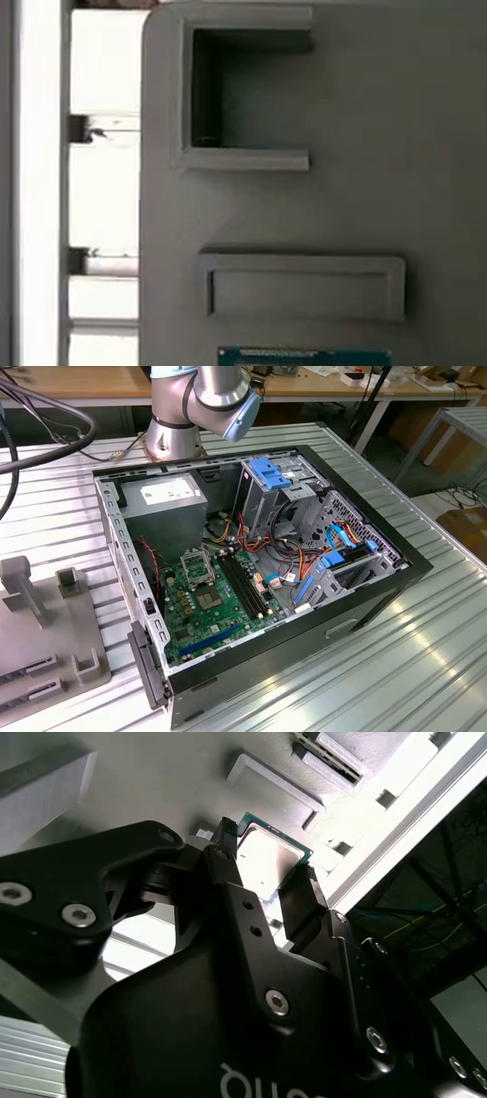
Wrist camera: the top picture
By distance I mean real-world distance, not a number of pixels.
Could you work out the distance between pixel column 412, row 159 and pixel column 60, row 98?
0.105 m.
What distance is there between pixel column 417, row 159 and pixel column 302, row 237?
0.040 m.
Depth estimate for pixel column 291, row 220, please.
0.206 m.
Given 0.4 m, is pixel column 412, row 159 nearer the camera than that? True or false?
True.
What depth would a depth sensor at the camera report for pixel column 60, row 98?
0.216 m.
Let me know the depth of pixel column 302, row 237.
0.206 m.
